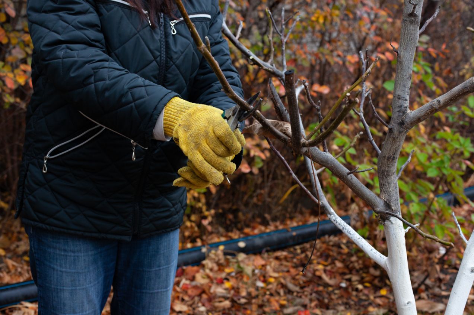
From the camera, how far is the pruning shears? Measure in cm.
120cm.
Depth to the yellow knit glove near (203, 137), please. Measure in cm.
121cm.
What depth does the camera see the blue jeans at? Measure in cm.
148cm.
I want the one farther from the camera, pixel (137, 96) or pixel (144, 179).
Pixel (144, 179).
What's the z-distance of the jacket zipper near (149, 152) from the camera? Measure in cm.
142cm.
